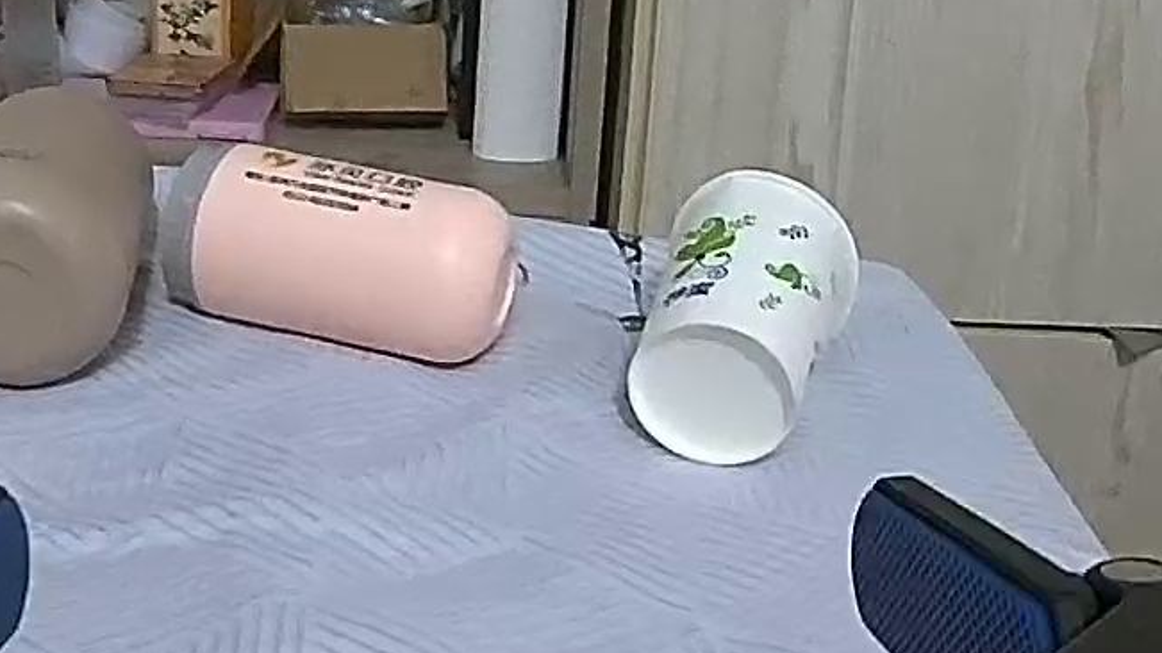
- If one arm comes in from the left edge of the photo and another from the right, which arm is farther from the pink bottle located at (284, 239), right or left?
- Right.
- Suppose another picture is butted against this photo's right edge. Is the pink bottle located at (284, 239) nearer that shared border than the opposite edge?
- No.
